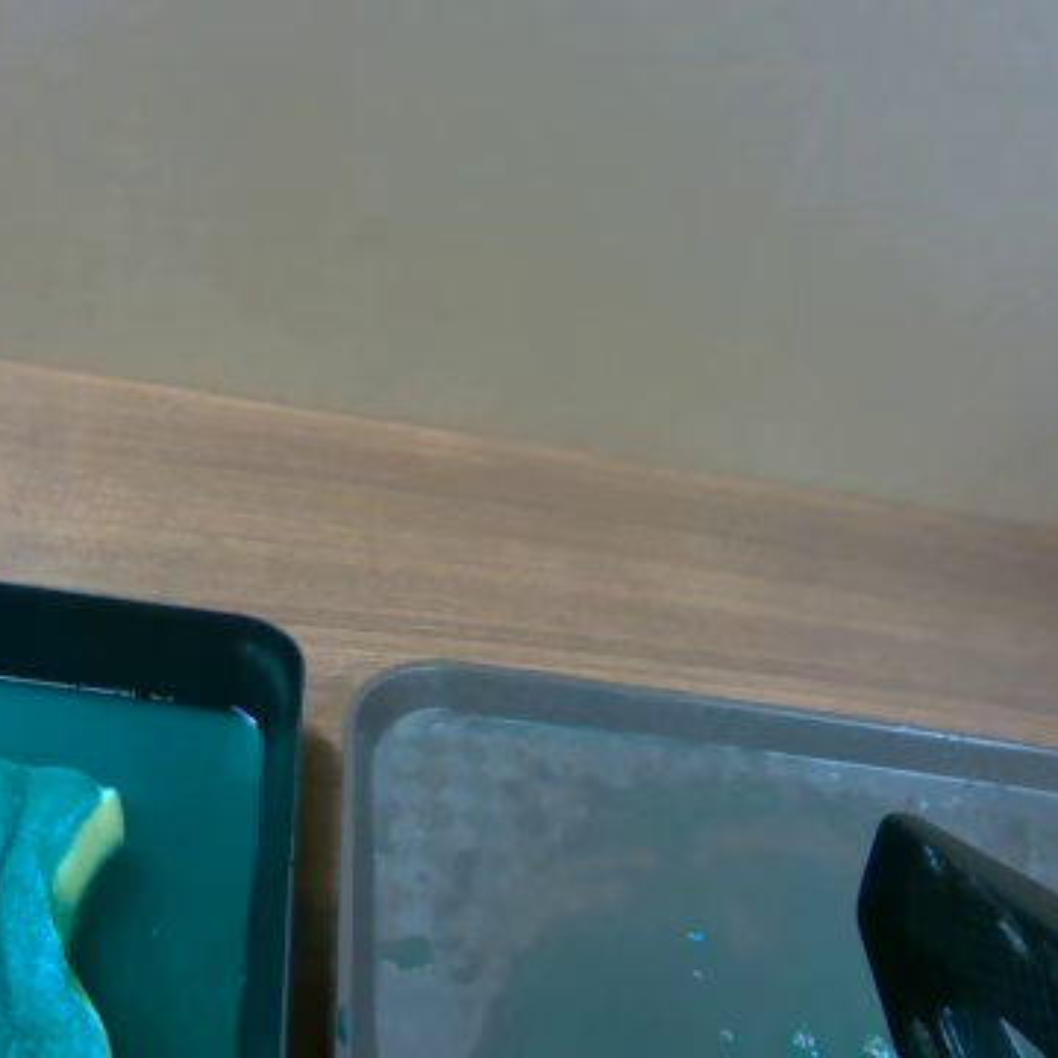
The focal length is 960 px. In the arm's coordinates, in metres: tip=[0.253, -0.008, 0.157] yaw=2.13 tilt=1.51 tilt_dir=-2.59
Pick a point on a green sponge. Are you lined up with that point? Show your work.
Green sponge: at (7, 827)
Where the gripper would land if it went straight down: below the picture
Error right in the picture ≈ -0.078 m
Error up in the picture ≈ 0.117 m
Picture right, in the arm's axes = (cos(yaw), sin(yaw)) = (cos(2.13), sin(2.13)) = (-0.531, 0.848)
Picture up, in the arm's axes = (-sin(yaw), cos(yaw)) = (-0.848, -0.531)
Move = error right * picture right + error up * picture up = -0.078 * (-0.531, 0.848) + 0.117 * (-0.848, -0.531) = (-0.058, -0.128) m
Target = tip + move = (0.253, -0.008) + (-0.058, -0.128) = (0.195, -0.136) m
Length of the move = sqrt((-0.058)^2 + (-0.128)^2) = 0.141 m
Lined up (within 0.02 m)? 0.141 >= 0.02, so no
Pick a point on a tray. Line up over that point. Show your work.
Tray: at (606, 836)
Where the gripper would land if it went straight down: below the picture
Error right in the picture ≈ 0.116 m
Error up in the picture ≈ 0.183 m
Picture right, in the arm's axes = (cos(yaw), sin(yaw)) = (cos(2.13), sin(2.13)) = (-0.531, 0.848)
Picture up, in the arm's axes = (-sin(yaw), cos(yaw)) = (-0.848, -0.531)
Move = error right * picture right + error up * picture up = 0.116 * (-0.531, 0.848) + 0.183 * (-0.848, -0.531) = (-0.217, 0.001) m
Target = tip + move = (0.253, -0.008) + (-0.217, 0.001) = (0.036, -0.007) m
Length of the move = sqrt((-0.217)^2 + 0.001^2) = 0.217 m
Lined up to begin with (within 0.02 m)? 0.217 >= 0.02, so no
